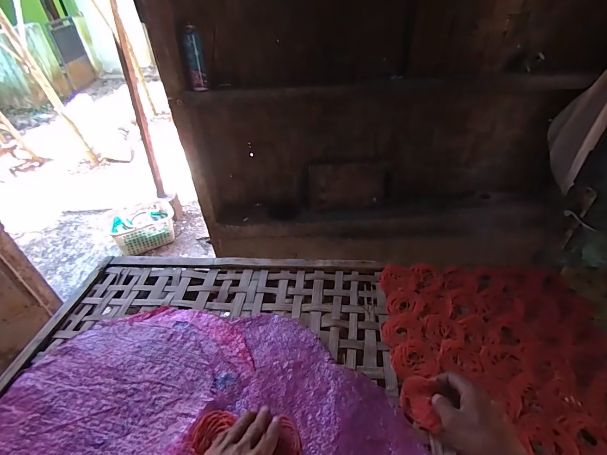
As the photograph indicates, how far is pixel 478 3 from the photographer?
29.21 inches

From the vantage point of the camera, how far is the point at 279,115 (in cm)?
89.8

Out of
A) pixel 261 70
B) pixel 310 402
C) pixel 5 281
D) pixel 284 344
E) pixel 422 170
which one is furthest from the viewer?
pixel 5 281

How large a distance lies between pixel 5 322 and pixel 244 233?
2.946 ft

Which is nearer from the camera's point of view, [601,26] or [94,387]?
[94,387]

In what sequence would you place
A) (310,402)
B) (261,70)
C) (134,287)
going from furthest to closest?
(261,70)
(134,287)
(310,402)

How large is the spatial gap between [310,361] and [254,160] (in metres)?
0.654

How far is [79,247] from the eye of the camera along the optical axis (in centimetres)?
224.5

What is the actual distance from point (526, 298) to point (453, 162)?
1.676 ft

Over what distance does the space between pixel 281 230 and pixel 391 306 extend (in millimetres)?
522

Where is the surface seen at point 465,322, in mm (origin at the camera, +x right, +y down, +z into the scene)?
(281, 165, 566)

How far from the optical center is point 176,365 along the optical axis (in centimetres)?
52.7

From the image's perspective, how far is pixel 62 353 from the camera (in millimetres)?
551

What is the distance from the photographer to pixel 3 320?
44.26 inches

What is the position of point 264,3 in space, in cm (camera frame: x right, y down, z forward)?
(-8.9, -51.8, 75.4)

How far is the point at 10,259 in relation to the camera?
1.120 metres

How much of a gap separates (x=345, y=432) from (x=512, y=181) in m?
0.913

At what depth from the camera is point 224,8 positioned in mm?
754

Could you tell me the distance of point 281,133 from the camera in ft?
3.095

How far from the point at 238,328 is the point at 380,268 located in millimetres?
307

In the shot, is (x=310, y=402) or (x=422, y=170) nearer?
(x=310, y=402)

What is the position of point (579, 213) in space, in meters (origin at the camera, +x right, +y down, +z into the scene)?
(0.636, -0.031, 0.750)

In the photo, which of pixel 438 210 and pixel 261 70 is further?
pixel 438 210
